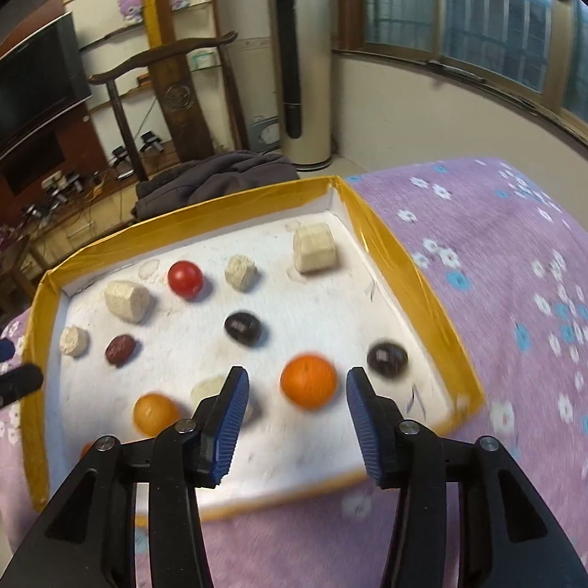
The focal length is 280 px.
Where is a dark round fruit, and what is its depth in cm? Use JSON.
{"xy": [386, 358], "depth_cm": 16.7}
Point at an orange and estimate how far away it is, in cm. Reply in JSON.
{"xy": [308, 380], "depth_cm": 15.3}
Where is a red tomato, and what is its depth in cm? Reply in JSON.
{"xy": [184, 274], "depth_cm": 20.2}
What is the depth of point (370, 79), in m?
1.184
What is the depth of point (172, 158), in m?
1.373
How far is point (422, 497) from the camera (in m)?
0.048
